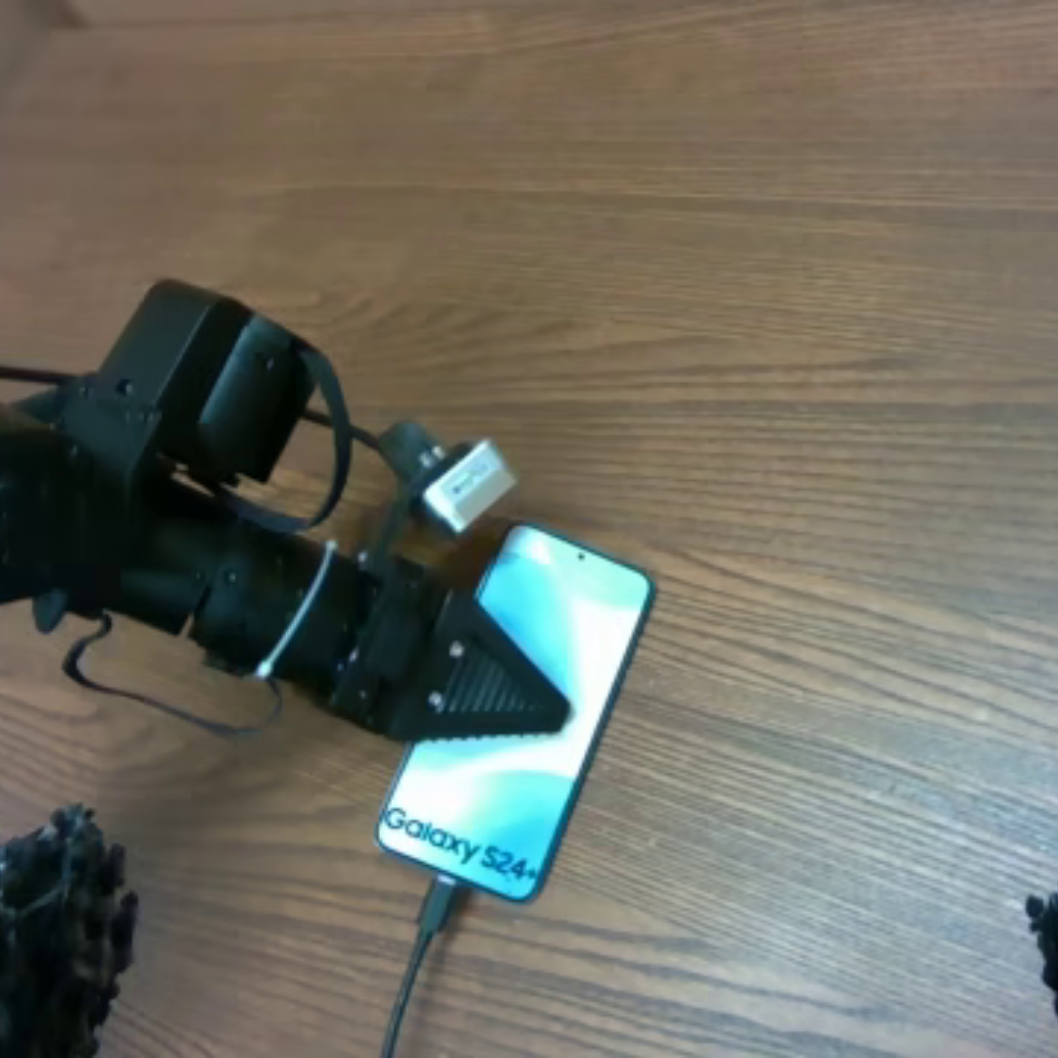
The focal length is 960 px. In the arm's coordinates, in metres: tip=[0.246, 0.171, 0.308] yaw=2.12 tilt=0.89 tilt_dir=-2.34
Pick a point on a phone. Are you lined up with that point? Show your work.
Phone: at (480, 803)
Where the gripper would land, going straight down: (847, 940)
Error right in the image ≈ -0.156 m
Error up in the image ≈ 0.057 m
Image right, in the arm's axes = (cos(yaw), sin(yaw)) = (cos(2.12), sin(2.12)) = (-0.522, 0.853)
Image up, in the arm's axes = (-sin(yaw), cos(yaw)) = (-0.853, -0.522)
Move = error right × image right + error up × image up = -0.156 × (-0.522, 0.853) + 0.057 × (-0.853, -0.522) = (0.033, -0.163) m
Goal = tip + move = (0.246, 0.171) + (0.033, -0.163) = (0.279, 0.008) m
Length of the move = √(0.033² + (-0.163)²) = 0.166 m
Lined up (within 0.02 m)? 0.166 ≥ 0.02, so no
